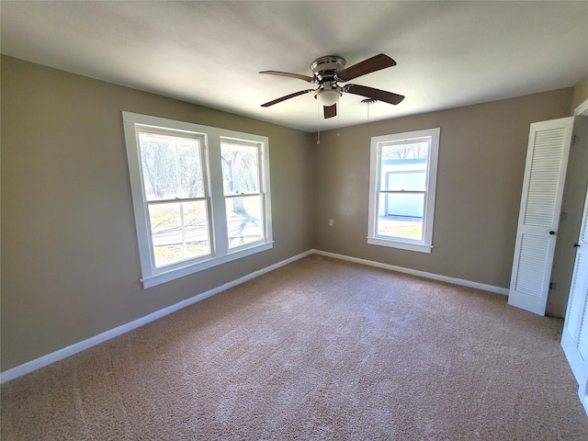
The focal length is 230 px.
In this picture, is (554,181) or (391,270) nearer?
(554,181)

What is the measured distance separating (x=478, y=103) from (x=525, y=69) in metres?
0.93

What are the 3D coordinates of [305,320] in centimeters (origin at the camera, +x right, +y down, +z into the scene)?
(13, 110, 253)

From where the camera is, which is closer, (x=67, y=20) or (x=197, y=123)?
(x=67, y=20)

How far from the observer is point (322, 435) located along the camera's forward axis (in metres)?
1.36

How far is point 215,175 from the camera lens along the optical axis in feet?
9.82

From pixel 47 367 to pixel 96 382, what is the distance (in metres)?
0.55

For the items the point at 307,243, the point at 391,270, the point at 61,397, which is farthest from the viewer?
the point at 307,243

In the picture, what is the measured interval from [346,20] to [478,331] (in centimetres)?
288

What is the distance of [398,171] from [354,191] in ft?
2.58

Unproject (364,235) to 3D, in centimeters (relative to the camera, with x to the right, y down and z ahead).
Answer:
(126, 27, 411)

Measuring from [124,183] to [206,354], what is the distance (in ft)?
5.94

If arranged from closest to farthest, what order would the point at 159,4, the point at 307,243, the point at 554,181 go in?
the point at 159,4, the point at 554,181, the point at 307,243

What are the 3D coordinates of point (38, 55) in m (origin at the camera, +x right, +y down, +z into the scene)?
(-1.87, -1.21, 1.68)

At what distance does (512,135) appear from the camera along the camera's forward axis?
271 centimetres

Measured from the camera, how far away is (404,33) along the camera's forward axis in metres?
1.49

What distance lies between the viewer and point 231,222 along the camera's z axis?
131 inches

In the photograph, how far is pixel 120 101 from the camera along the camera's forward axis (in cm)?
220

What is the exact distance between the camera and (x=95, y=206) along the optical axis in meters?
2.11

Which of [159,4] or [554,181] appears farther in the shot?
[554,181]

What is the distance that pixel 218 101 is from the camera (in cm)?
267

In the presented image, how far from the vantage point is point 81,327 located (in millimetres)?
2096

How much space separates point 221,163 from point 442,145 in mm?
3026
